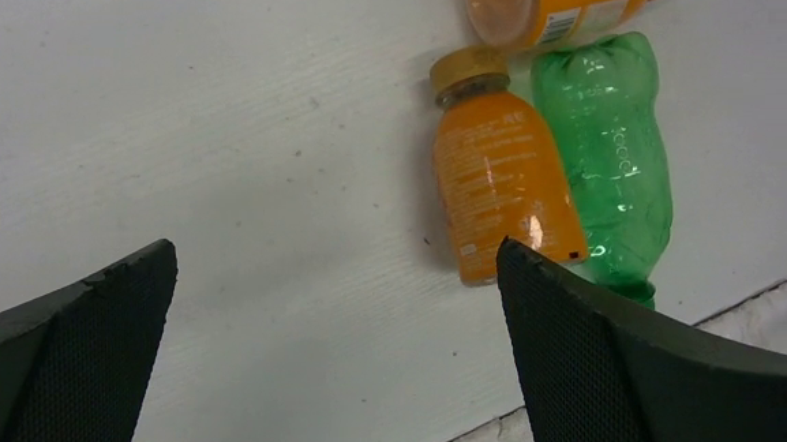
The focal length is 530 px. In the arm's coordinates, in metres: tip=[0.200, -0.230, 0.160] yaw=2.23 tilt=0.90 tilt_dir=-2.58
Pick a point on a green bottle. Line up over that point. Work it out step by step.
Green bottle: at (594, 92)
Where the gripper would land: (307, 249)
Offset right in the picture: about 0.137 m
Offset up in the picture: about 0.080 m
Picture right, in the arm's axes = (cos(yaw), sin(yaw)) = (cos(2.23), sin(2.23)) = (-0.612, 0.790)
Picture up, in the arm's axes = (-sin(yaw), cos(yaw)) = (-0.790, -0.612)
Move = offset right * picture right + offset up * picture up = 0.137 * (-0.612, 0.790) + 0.080 * (-0.790, -0.612) = (-0.147, 0.059) m
Target = tip + move = (0.200, -0.230) + (-0.147, 0.059) = (0.053, -0.171) m
Length of the move = sqrt((-0.147)^2 + 0.059^2) = 0.158 m
Already lined up (within 0.02 m)? 0.158 >= 0.02, so no
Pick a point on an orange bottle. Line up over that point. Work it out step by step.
Orange bottle: at (503, 187)
Where the gripper would land: (307, 249)
Offset right in the picture: about 0.087 m
Offset up in the picture: about 0.032 m
Picture right, in the arm's axes = (cos(yaw), sin(yaw)) = (cos(2.23), sin(2.23)) = (-0.612, 0.790)
Picture up, in the arm's axes = (-sin(yaw), cos(yaw)) = (-0.790, -0.612)
Move = offset right * picture right + offset up * picture up = 0.087 * (-0.612, 0.790) + 0.032 * (-0.790, -0.612) = (-0.079, 0.049) m
Target = tip + move = (0.200, -0.230) + (-0.079, 0.049) = (0.121, -0.181) m
Length of the move = sqrt((-0.079)^2 + 0.049^2) = 0.093 m
Already lined up (within 0.02 m)? 0.093 >= 0.02, so no
